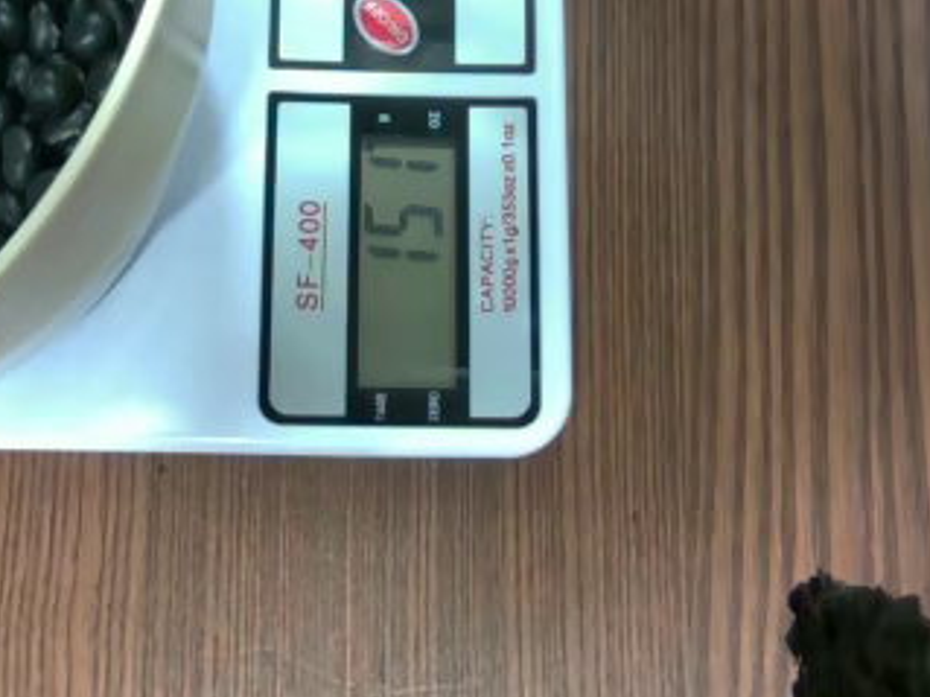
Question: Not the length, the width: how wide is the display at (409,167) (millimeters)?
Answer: around 19 mm

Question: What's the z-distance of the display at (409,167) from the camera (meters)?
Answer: around 0.195 m

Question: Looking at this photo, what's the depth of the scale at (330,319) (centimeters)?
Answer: around 19.0 cm

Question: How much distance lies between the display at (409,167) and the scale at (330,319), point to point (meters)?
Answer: around 0.035 m

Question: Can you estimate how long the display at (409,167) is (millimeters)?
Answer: around 51 mm

